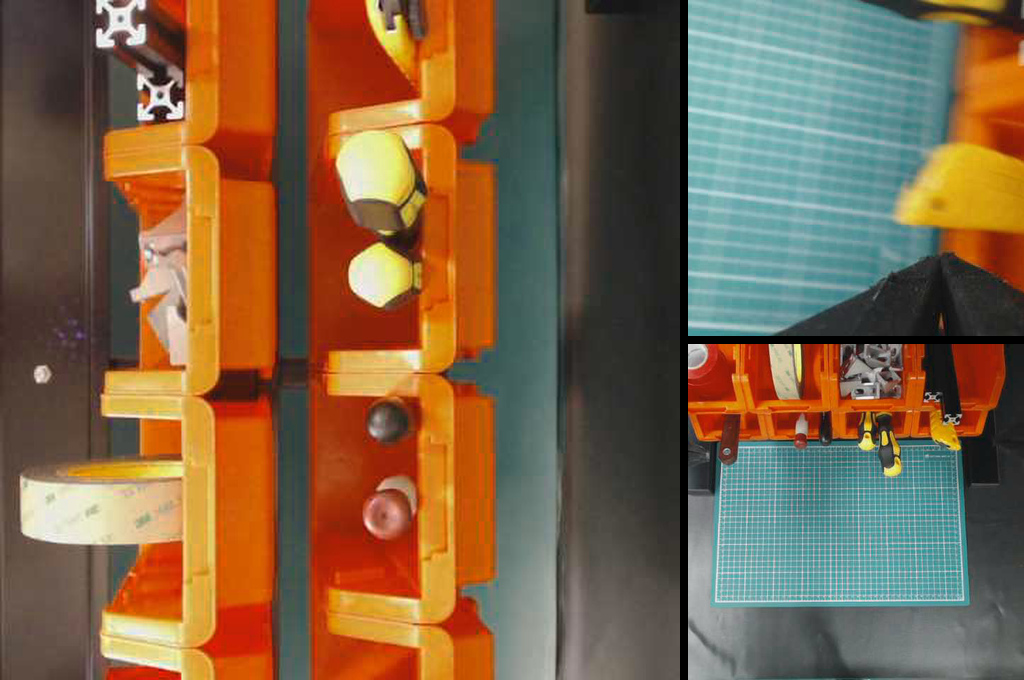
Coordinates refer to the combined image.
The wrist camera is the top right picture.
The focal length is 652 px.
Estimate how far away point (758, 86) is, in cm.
40.5
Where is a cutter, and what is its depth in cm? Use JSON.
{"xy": [984, 191], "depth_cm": 25.6}
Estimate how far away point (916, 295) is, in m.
0.118
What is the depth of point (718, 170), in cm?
39.1
